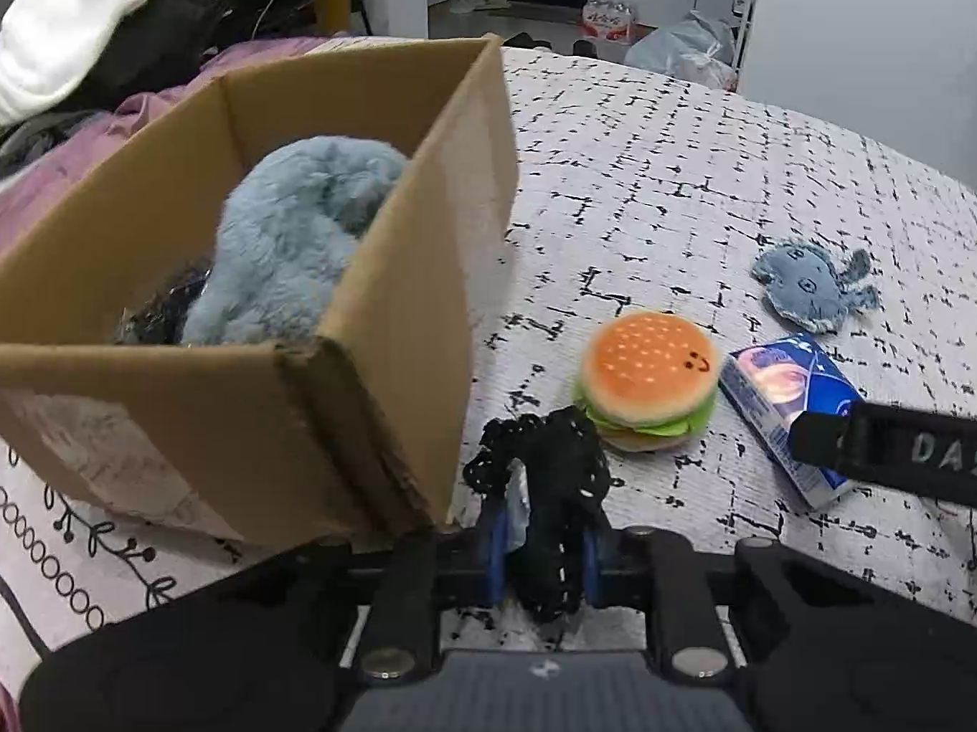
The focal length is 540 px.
Q: Starting at the middle of the photo, does the path to the burger plush head away from or towards the right border?
A: towards
Q: To keep the burger plush in the shot while discarding one half, left or right, which half goes?
A: left
Q: If you stood in front of the camera looking at it, would the blue tissue pack be on your left?
A: yes
Q: Which half of the photo would you search to find the blue tissue pack, left or right?
A: right
